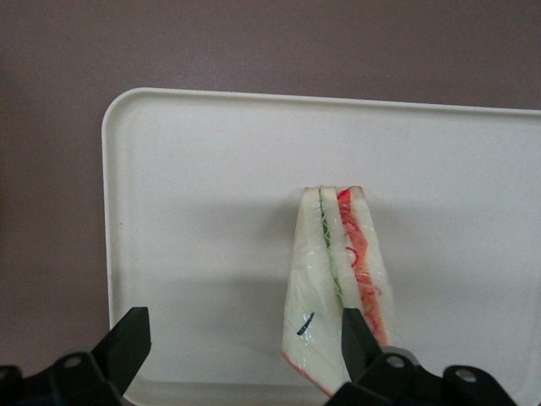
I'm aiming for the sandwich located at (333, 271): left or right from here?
Easy: right.
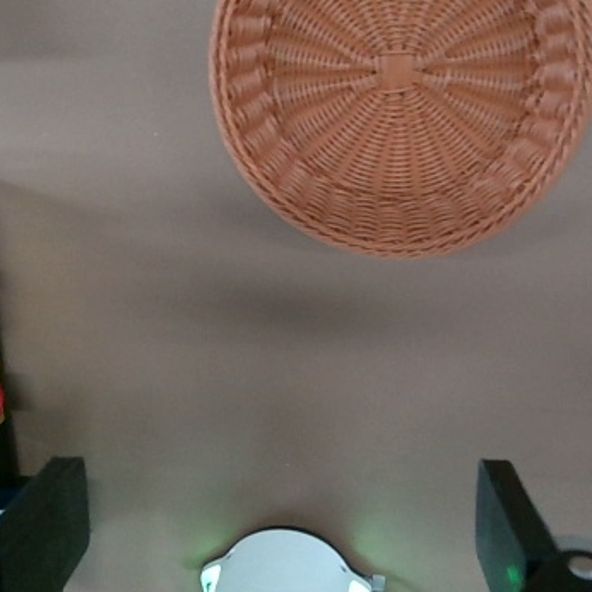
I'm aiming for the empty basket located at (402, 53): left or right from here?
Easy: right.
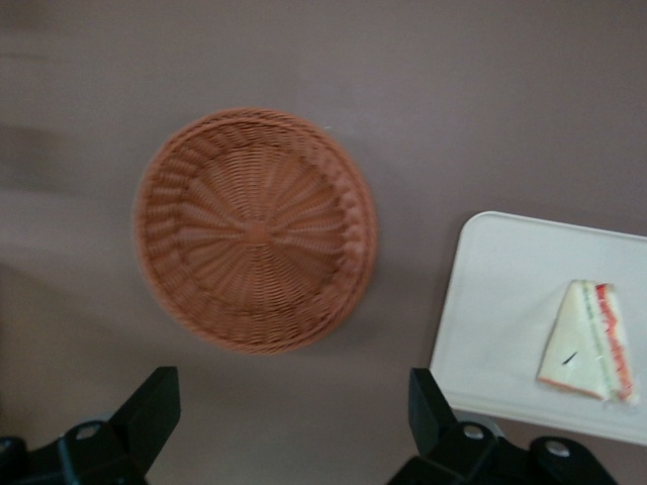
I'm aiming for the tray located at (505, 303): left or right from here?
Easy: right.
